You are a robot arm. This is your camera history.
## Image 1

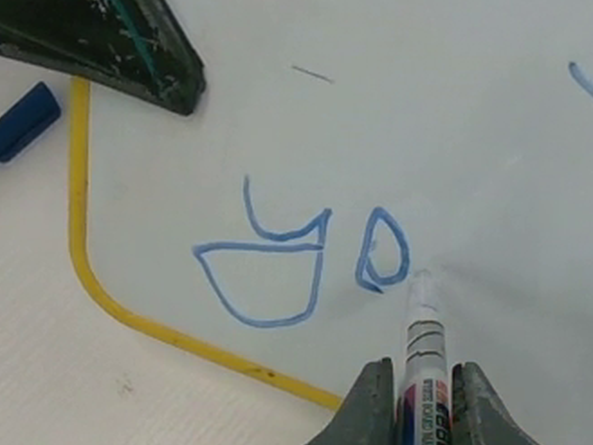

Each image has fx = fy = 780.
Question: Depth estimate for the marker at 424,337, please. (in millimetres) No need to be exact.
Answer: about 166mm

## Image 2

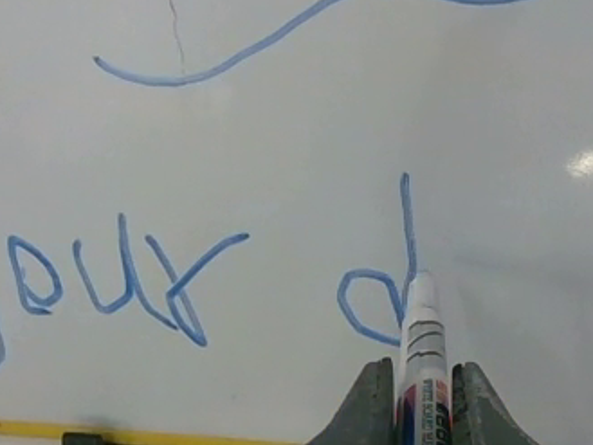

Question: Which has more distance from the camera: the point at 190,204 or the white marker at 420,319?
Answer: the point at 190,204

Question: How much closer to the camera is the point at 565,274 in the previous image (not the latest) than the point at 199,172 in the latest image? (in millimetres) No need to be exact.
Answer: 34mm

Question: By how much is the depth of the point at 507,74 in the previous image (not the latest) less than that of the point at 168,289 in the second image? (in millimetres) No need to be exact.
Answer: 65mm

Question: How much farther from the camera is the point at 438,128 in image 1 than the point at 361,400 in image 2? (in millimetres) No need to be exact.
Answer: 93mm

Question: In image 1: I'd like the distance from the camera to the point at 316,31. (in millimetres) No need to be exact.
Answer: about 215mm

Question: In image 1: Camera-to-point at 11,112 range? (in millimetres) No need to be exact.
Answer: about 352mm

